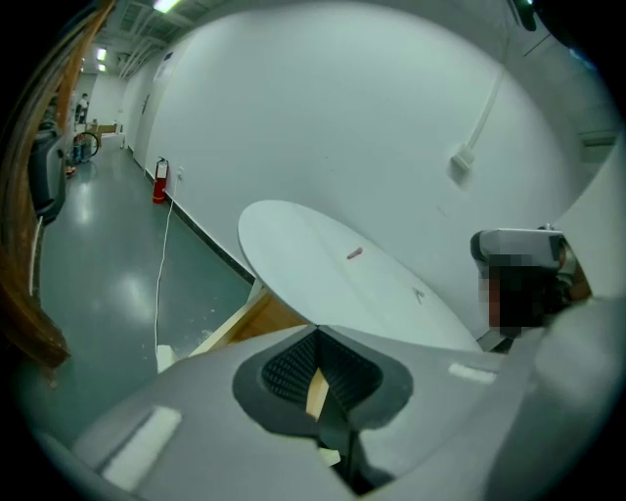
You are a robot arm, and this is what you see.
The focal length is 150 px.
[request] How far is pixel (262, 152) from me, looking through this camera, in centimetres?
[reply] 69.9
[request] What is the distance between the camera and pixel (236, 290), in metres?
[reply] 0.941
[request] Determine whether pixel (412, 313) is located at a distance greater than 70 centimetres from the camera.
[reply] No
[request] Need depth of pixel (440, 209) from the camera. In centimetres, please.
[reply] 54.1
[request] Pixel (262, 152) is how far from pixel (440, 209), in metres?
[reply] 0.945
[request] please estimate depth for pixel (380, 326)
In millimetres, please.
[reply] 229
